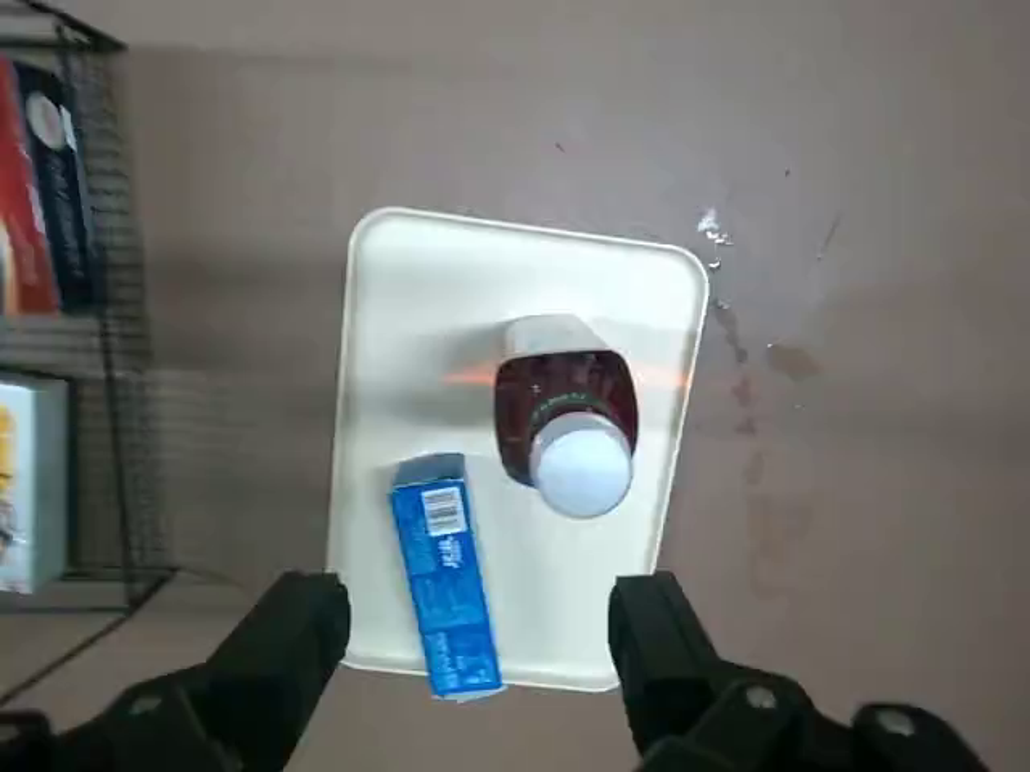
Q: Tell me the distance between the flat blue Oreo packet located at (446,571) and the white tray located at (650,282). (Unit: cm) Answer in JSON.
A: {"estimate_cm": 26.1}
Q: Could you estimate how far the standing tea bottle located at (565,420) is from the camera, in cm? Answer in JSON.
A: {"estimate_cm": 24.8}
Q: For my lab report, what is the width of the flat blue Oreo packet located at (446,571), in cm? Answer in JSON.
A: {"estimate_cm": 5.4}
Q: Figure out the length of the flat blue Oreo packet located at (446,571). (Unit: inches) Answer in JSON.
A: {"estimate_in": 7.3}
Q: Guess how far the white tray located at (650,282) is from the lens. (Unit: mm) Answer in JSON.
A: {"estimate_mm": 466}
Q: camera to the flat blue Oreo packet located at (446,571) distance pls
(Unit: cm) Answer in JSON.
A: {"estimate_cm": 44.9}
